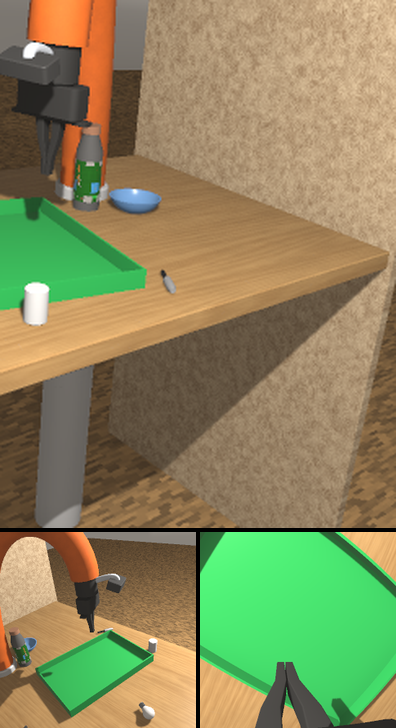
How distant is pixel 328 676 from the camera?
296mm

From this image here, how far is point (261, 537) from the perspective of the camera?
228 millimetres

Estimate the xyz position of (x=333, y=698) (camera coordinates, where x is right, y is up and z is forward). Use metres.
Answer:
(0.054, -0.102, 0.310)

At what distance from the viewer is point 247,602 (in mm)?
248

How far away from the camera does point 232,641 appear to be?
260 millimetres

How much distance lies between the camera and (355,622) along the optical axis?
27.6 centimetres

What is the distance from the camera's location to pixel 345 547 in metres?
0.244

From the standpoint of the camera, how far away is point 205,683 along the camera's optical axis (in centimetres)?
27.7

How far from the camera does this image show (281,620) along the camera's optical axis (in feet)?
0.857

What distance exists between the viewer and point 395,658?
0.297 m
